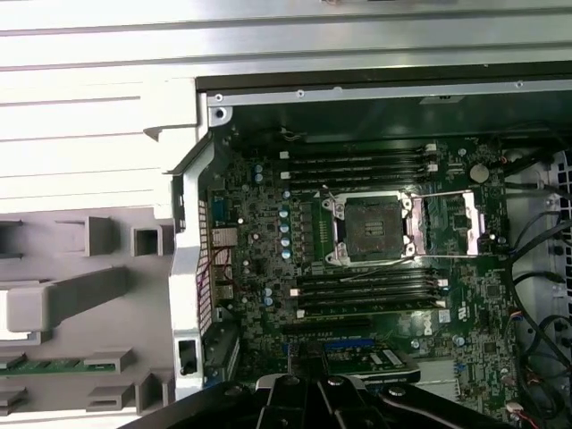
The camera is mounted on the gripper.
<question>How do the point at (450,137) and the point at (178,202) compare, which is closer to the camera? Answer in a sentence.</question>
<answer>It looks like the point at (178,202) is nearer.</answer>
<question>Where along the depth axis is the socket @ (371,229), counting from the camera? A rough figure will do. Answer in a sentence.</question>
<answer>It's roughly 36 cm from the lens.</answer>
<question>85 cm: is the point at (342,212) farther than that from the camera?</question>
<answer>No</answer>
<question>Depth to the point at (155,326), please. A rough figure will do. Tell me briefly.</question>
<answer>37 cm.</answer>
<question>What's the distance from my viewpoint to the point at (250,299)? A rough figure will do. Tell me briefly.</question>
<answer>About 36 cm.</answer>
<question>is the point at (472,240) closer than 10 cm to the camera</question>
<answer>No</answer>
